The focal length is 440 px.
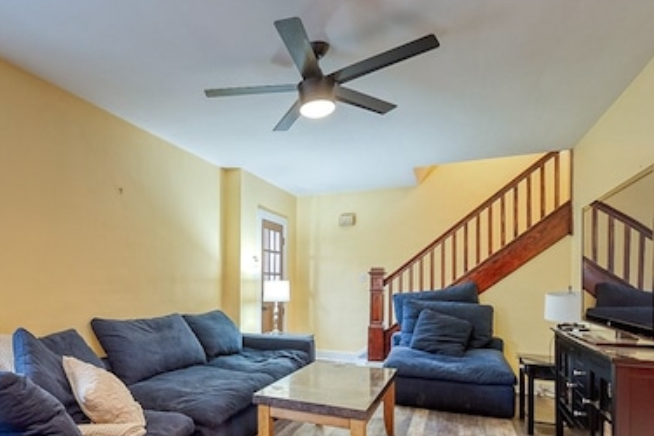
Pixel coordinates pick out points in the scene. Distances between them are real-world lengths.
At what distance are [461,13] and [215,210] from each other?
10.4 feet

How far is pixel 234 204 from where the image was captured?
5072 mm

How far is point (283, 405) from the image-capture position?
2391 mm

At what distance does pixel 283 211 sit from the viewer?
6394mm

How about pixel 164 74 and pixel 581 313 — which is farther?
pixel 581 313

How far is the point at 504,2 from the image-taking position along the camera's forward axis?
247cm

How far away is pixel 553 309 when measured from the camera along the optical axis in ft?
12.2

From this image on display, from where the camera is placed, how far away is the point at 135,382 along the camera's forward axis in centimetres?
279

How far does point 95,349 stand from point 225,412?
1.23m

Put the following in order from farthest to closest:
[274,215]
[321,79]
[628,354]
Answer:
[274,215]
[321,79]
[628,354]

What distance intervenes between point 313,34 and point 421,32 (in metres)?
0.57

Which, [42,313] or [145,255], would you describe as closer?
[42,313]

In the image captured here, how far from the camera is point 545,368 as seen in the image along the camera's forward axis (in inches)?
142

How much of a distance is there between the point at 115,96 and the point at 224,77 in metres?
0.85

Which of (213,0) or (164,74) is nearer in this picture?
(213,0)

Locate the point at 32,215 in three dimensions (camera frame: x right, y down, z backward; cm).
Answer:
(-192, -3, -253)

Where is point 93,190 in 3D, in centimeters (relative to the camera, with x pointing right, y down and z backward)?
(-180, -21, -310)

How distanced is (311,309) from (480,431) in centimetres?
358

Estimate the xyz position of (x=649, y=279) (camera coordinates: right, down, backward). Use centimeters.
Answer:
(142, 31, -233)

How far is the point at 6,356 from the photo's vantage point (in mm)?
1914

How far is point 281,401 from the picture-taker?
7.84 feet

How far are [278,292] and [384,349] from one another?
4.91ft

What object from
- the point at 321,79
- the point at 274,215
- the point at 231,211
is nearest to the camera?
the point at 321,79
